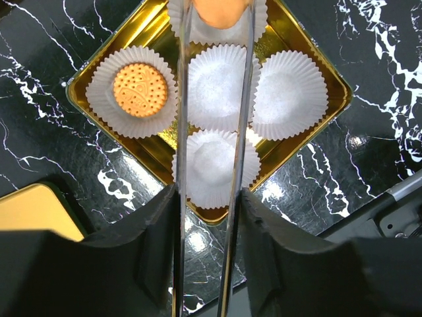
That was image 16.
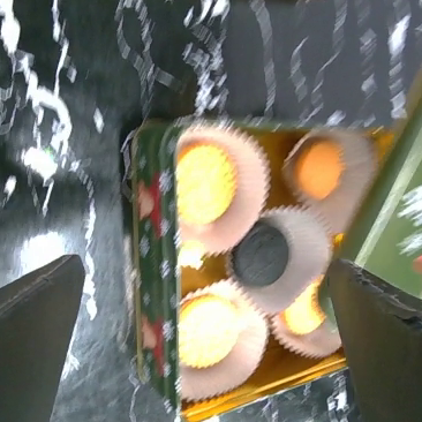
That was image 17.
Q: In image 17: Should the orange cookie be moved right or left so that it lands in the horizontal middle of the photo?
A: Left
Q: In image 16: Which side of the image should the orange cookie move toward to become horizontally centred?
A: Right
